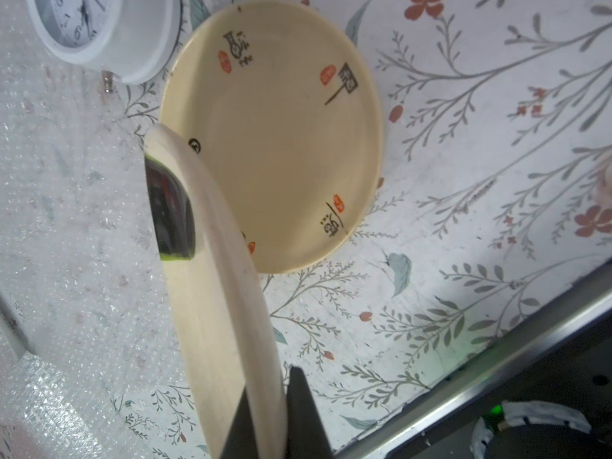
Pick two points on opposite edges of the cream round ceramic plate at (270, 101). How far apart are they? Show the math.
Physical size ≈ 14.2 cm
Edges: (213, 15), (352, 230)
Apparent size = √((352 - 213)² + (230 - 15)²) = 256 px
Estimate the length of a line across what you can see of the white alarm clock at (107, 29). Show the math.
Physical size ≈ 8.8 cm
Edges: (35, 29), (178, 29)
Apparent size = 178 - 35 = 143 px
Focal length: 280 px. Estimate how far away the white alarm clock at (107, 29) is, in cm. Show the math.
Depth = focal length × physical size / apparent size = 280 × 8.8 / 143 = 17.2 cm
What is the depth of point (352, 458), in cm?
22.7
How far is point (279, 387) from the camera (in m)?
0.071
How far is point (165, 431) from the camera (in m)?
0.323
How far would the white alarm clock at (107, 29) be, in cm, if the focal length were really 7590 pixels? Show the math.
Depth = focal length × physical size / apparent size = 7590 × 8.8 / 143 = 467.1 cm
